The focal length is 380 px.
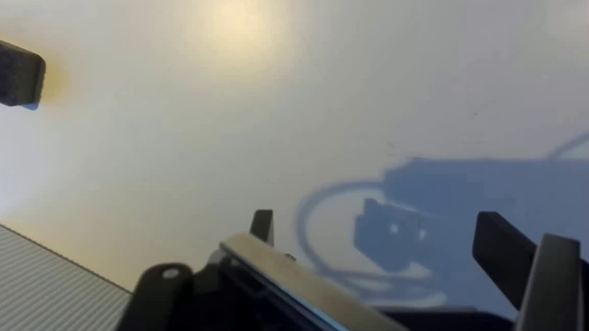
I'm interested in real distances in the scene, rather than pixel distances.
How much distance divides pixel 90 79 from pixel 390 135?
0.745 feet

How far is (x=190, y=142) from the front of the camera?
0.286 m

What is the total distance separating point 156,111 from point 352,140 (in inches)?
5.80

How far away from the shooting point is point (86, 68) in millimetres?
290

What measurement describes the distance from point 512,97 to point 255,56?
0.170 m

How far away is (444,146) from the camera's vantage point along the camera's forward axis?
0.253 m

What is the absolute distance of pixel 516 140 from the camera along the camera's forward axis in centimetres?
24.4

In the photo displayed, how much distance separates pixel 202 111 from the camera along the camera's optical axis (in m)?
0.279

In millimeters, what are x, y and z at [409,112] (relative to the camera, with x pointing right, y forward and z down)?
(77, 252, -36)

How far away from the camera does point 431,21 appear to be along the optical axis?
0.776 feet

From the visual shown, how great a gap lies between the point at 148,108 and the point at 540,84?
269 millimetres

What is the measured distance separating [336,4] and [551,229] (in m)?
0.210

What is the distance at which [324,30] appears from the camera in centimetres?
24.9

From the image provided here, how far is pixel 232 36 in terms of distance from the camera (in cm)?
26.2

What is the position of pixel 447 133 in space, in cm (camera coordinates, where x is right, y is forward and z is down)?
(10.2, 25.1, -2.2)

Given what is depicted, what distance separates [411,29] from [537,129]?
0.340ft

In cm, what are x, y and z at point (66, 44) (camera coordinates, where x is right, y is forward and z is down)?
(-17.1, 28.9, -9.1)

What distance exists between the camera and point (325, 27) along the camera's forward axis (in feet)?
0.816
